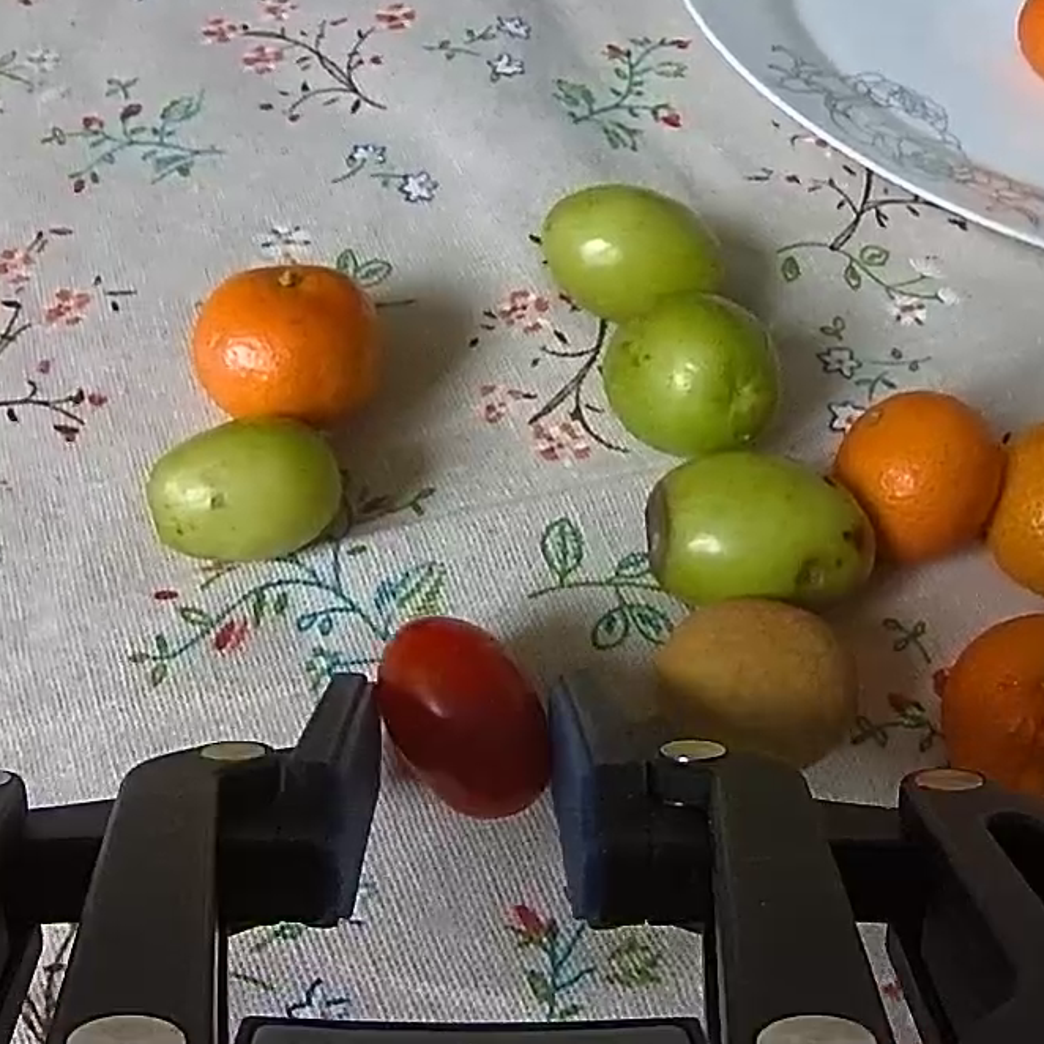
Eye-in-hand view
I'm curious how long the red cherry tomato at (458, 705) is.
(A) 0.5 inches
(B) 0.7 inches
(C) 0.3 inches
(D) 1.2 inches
(D)
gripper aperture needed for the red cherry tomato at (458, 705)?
0.8 inches
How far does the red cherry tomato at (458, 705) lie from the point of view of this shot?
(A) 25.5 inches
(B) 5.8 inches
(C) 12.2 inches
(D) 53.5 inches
(B)
